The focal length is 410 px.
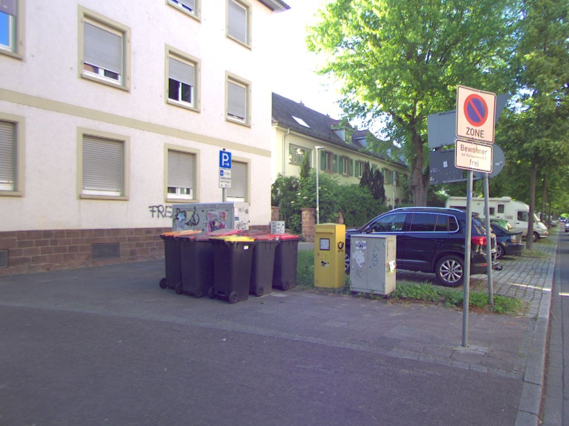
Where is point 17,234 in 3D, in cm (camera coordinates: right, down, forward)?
(-606, 47, 981)

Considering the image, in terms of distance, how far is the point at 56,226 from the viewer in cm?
1055

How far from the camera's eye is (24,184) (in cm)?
998

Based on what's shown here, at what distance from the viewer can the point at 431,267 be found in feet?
29.2

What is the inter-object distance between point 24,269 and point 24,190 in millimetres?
1751

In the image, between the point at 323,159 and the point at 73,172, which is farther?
the point at 323,159

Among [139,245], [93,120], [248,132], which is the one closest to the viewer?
[93,120]

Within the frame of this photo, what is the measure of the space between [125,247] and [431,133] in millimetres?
8844

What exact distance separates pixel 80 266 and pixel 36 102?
3.91 m

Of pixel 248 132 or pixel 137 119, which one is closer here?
pixel 137 119

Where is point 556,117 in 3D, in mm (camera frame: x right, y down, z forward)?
(10530, -3540, 15292)

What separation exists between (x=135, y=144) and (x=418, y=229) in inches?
329

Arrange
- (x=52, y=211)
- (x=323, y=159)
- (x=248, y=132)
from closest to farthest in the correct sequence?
(x=52, y=211) → (x=248, y=132) → (x=323, y=159)

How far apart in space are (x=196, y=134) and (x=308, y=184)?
817 cm

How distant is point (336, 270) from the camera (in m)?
7.84

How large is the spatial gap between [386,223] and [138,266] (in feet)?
21.6

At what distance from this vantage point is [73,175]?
1091cm

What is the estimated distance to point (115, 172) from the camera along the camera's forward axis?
12.1m

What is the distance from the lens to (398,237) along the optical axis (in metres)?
7.59

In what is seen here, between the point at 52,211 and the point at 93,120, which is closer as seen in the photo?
the point at 52,211

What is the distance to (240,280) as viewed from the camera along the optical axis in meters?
6.94

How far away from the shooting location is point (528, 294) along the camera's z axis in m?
7.81

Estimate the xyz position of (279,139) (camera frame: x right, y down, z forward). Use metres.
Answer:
(-0.29, -4.25, 24.96)
